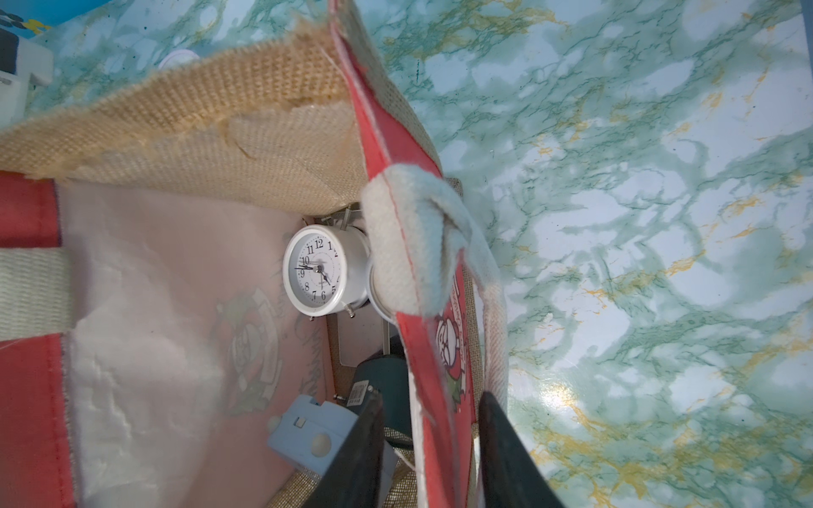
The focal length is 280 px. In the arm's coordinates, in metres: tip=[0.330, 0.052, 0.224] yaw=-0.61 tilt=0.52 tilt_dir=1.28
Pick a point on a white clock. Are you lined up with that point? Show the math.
White clock: pixel (326, 252)
Going straight down, the gripper lands at: (421, 411)
Error right in the picture ~ -0.123 m
Error up in the picture ~ 0.052 m
Picture right, in the arm's axes = (cos(yaw), sin(yaw)) = (cos(-0.61), sin(-0.61)) = (0.820, -0.573)
Picture up, in the arm's axes = (-sin(yaw), cos(yaw)) = (0.573, 0.820)
Move = error right * picture right + error up * picture up = -0.123 * (0.820, -0.573) + 0.052 * (0.573, 0.820) = (-0.071, 0.113) m
Goal = tip + move = (0.330, 0.052) + (-0.071, 0.113) = (0.259, 0.165) m
Length of the move = sqrt((-0.071)**2 + 0.113**2) = 0.133 m
Lined up (within 0.02 m)? 0.133 >= 0.02, so no
